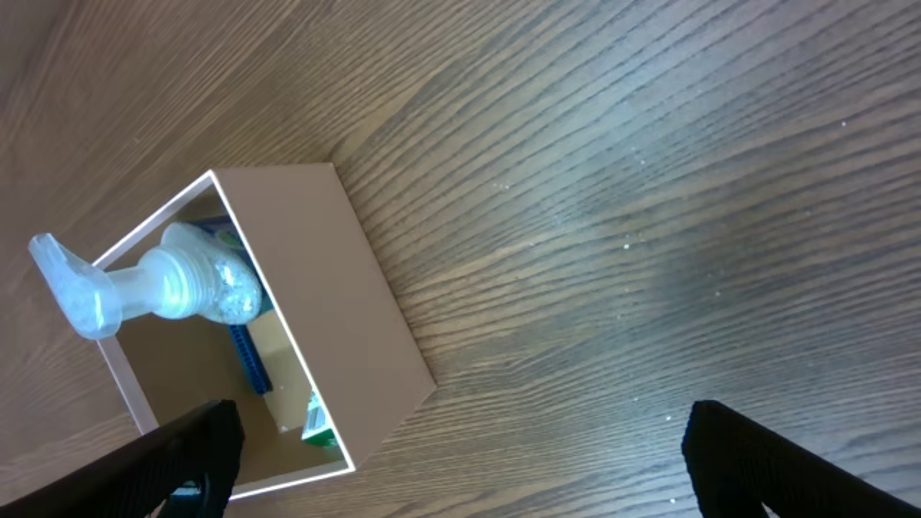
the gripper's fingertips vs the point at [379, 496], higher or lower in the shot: Higher
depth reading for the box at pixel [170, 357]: 14.9 inches
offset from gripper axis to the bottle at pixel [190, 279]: 5.8 inches left and 1.8 inches down
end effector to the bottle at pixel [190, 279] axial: 6.1 inches
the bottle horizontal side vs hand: Left
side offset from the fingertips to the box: 9.2 inches left
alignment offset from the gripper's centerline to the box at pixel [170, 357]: 9.2 inches left and 6.3 inches down
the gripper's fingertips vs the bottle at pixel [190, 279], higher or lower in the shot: Lower
